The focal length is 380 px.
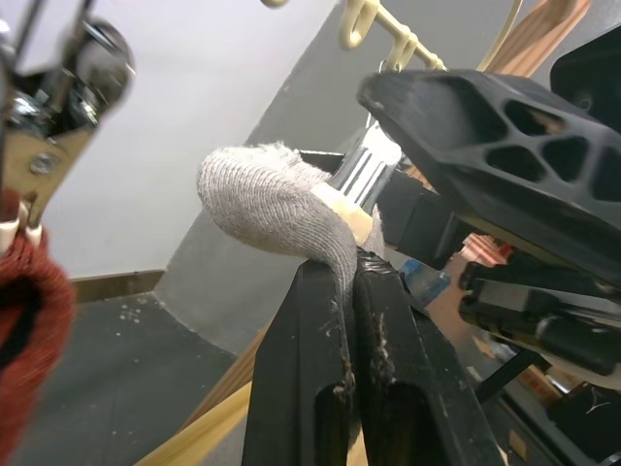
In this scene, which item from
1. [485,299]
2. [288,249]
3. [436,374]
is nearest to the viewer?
[436,374]

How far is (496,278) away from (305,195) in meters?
0.07

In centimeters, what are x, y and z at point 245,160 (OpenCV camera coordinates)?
(-1.4, -1.7, 9.2)

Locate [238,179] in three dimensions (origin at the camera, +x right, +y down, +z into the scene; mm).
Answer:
(-15, -12, 87)

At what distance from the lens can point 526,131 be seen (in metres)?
0.07

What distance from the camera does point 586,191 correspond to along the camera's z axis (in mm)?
65

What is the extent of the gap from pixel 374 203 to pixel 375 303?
0.156 ft

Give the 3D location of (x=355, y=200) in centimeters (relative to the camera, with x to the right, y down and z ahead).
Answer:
(1.4, -0.8, 10.4)

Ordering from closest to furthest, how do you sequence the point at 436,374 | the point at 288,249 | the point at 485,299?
the point at 436,374 < the point at 288,249 < the point at 485,299

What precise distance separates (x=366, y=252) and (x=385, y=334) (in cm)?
2.9

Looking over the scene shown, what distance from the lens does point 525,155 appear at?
0.07m

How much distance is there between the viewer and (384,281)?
0.253 ft

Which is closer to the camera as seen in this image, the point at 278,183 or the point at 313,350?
the point at 313,350

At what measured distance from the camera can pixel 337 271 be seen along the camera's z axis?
0.260ft

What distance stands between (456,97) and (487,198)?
20 mm

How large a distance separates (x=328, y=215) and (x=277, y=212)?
1.1cm

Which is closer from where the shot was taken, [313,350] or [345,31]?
[313,350]

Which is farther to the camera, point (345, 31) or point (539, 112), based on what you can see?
point (345, 31)

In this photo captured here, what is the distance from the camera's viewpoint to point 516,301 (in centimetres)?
10.7

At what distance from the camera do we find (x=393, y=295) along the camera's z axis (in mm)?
73

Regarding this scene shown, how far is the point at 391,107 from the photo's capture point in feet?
0.23

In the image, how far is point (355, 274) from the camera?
0.08 m
